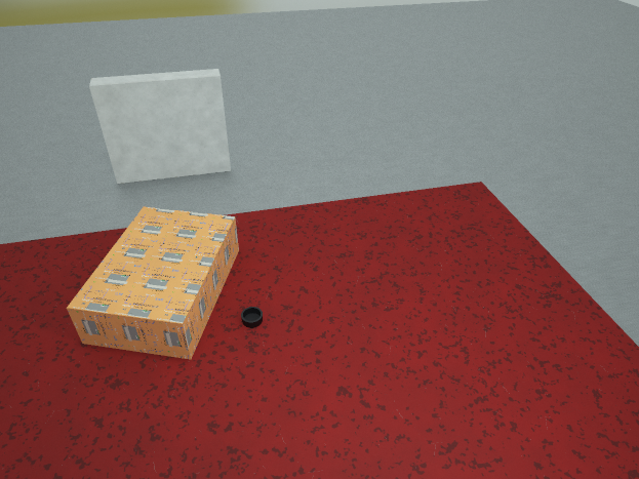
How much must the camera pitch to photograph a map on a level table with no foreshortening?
51 deg

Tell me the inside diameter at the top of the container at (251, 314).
29 mm

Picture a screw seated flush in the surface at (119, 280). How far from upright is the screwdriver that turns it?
0 deg

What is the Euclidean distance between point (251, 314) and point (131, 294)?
191 mm

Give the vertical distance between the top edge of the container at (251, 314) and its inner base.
12 mm

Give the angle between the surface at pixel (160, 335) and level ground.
90 deg

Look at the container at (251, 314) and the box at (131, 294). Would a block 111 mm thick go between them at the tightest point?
no

